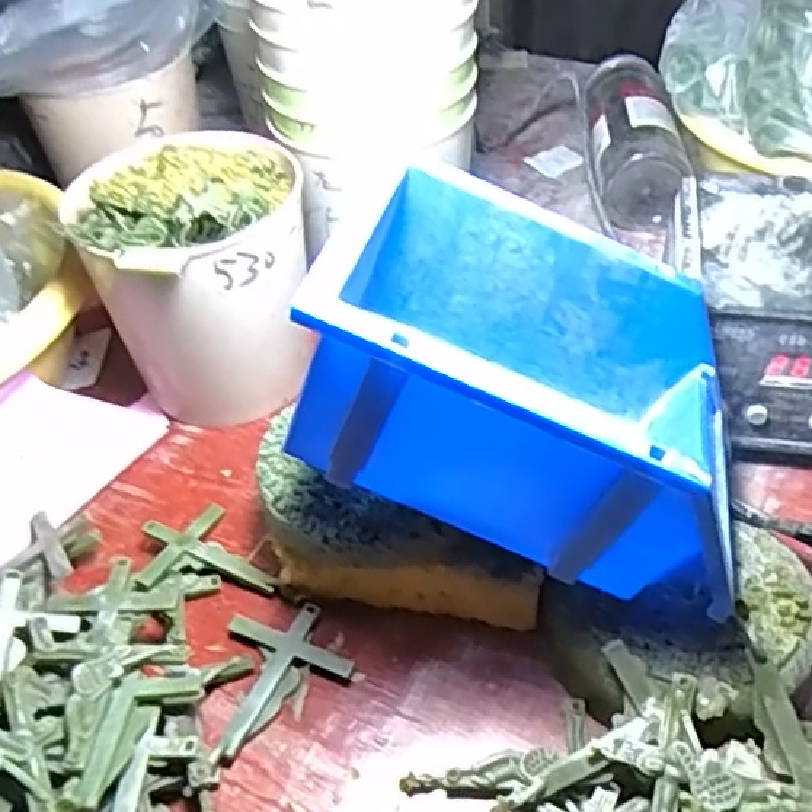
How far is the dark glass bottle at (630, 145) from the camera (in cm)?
59.3
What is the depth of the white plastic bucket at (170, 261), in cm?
44.0
